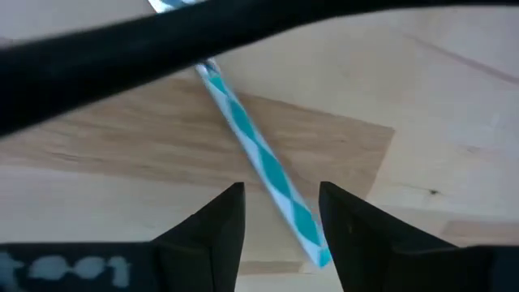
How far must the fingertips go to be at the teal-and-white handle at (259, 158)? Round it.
about 2 centimetres

